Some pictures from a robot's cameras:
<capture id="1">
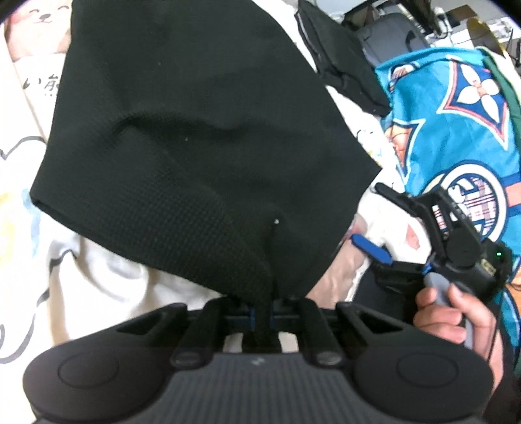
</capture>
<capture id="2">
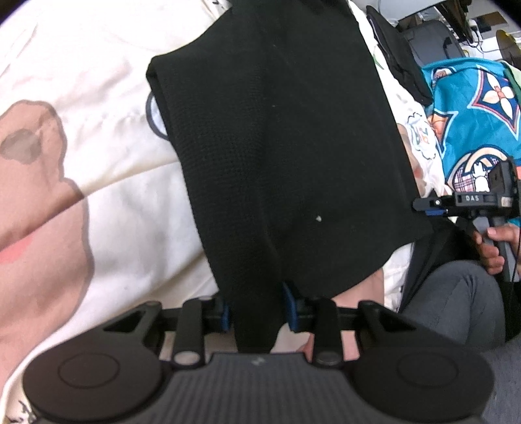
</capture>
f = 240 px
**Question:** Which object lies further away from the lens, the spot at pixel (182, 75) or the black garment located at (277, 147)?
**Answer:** The black garment located at (277, 147)

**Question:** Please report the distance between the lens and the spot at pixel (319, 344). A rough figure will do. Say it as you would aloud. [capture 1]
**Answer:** Sixty-two millimetres

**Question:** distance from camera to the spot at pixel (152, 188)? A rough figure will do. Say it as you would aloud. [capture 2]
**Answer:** One hundred twenty millimetres

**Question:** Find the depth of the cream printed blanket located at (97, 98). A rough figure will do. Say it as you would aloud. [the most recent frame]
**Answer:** One hundred seven millimetres

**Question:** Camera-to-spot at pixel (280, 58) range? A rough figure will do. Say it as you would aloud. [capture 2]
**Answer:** One hundred eighty-nine millimetres

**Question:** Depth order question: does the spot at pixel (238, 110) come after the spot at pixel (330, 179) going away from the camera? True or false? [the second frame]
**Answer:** False

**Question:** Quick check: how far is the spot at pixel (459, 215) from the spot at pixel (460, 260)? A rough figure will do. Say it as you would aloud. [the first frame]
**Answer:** Forty-eight millimetres

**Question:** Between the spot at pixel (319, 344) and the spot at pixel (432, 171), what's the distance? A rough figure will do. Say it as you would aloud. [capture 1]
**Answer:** Five hundred forty-four millimetres

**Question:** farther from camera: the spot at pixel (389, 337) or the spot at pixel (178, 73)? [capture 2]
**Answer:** The spot at pixel (178, 73)

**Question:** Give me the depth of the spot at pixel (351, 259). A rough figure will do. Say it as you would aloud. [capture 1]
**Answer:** Two hundred seventy-seven millimetres

